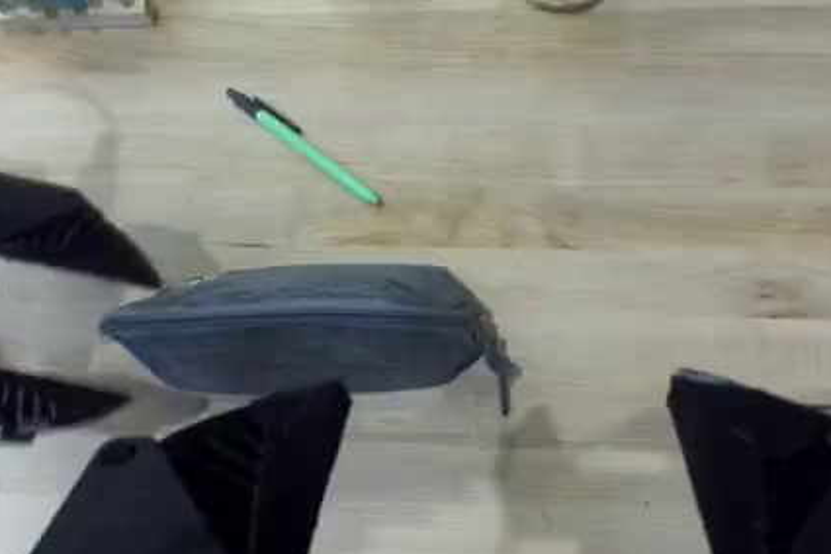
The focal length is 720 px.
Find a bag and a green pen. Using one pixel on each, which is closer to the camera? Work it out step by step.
Bag: pixel (257, 331), depth ≈ 40.9 cm
Green pen: pixel (253, 106), depth ≈ 52.5 cm
Comparison: 40.9 < 52.5
Answer: bag
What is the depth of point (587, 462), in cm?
47.0
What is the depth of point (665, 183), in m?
0.496
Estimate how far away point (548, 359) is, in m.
0.483
